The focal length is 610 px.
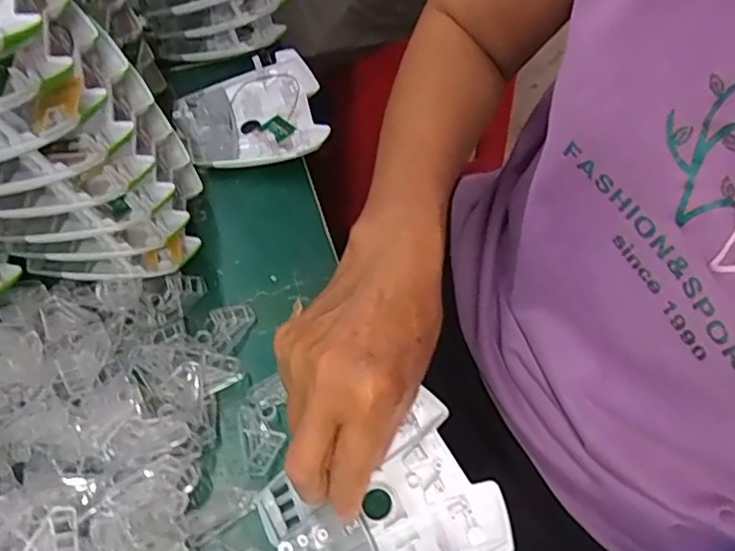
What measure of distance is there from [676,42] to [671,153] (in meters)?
0.05

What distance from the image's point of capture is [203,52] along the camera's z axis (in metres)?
0.49

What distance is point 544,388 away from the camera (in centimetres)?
41.6

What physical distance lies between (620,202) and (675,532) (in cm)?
22.4

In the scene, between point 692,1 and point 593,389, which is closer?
point 692,1

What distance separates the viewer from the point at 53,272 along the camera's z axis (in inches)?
14.91

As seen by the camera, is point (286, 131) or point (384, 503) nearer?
point (384, 503)

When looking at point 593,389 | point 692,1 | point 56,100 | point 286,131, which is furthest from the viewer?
point 286,131

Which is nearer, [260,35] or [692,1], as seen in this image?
[692,1]

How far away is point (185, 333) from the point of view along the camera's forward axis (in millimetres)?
365

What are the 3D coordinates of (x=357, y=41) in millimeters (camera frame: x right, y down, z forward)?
(-15, -321, 835)

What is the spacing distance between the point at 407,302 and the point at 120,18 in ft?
1.01

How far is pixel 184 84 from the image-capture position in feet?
1.61

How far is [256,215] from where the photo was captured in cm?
42.8

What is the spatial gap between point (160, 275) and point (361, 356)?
164 millimetres

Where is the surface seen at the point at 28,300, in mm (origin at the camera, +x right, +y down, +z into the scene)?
(-203, 15, 354)

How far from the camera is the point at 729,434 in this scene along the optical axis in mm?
306

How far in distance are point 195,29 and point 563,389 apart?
1.258 ft

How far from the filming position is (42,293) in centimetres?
35.9

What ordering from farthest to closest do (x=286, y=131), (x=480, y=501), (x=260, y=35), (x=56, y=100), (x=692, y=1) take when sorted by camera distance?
(x=260, y=35) → (x=286, y=131) → (x=480, y=501) → (x=56, y=100) → (x=692, y=1)

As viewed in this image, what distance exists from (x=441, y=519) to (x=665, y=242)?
174 millimetres

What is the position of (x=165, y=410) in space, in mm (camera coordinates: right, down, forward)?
(-107, 71, 317)

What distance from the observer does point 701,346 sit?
0.29 metres
